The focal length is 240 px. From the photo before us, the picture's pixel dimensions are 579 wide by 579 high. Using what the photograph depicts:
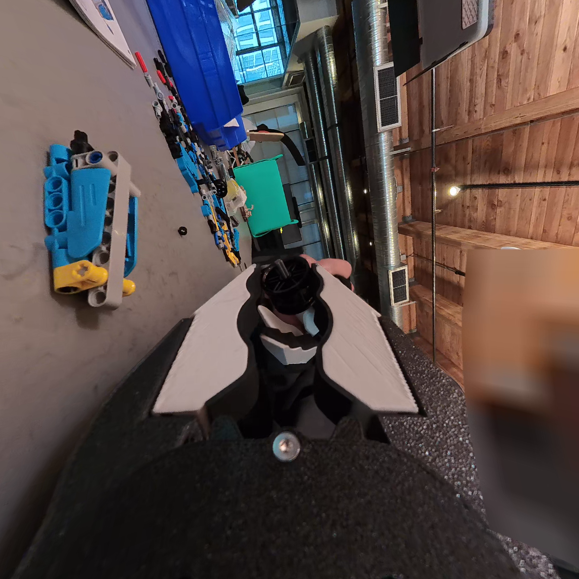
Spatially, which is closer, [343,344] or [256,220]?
[343,344]

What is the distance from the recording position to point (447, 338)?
402.2 cm

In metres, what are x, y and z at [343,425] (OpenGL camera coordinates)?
(0.013, -0.033, -0.059)

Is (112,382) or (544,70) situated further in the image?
(544,70)

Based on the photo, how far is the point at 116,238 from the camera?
0.10m

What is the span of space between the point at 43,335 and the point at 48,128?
0.304 ft

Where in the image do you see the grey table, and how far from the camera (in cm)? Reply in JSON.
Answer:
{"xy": [37, 360], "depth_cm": 7.5}

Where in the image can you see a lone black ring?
(182, 231)

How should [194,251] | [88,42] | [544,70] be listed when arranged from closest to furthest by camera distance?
[88,42]
[194,251]
[544,70]

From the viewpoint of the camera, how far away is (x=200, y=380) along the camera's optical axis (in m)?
0.07

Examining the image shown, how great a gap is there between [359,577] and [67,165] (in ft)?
0.50

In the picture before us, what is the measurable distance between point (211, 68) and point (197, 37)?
0.147ft

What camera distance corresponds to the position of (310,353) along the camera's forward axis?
0.22 m

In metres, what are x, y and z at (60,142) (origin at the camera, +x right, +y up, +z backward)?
(-0.104, 0.067, -0.110)

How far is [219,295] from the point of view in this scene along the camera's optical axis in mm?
104

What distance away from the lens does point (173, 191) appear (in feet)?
0.81

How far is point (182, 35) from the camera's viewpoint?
394mm

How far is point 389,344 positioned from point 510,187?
11.531ft

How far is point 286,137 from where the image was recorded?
1535 mm

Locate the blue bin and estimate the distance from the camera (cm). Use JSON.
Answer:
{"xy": [200, 62], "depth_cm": 40.7}

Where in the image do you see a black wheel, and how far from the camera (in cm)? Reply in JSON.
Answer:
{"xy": [286, 283], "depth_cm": 13.8}
